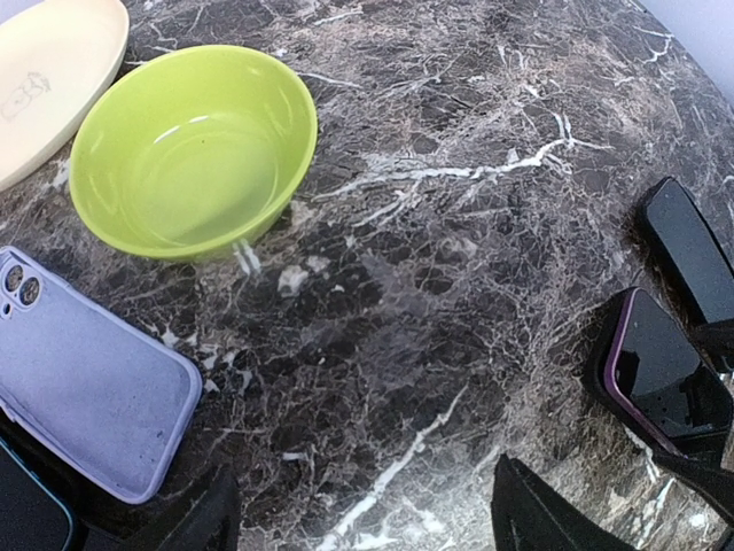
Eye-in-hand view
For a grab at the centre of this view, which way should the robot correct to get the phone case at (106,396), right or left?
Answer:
left
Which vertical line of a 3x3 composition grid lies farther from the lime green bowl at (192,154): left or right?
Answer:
right
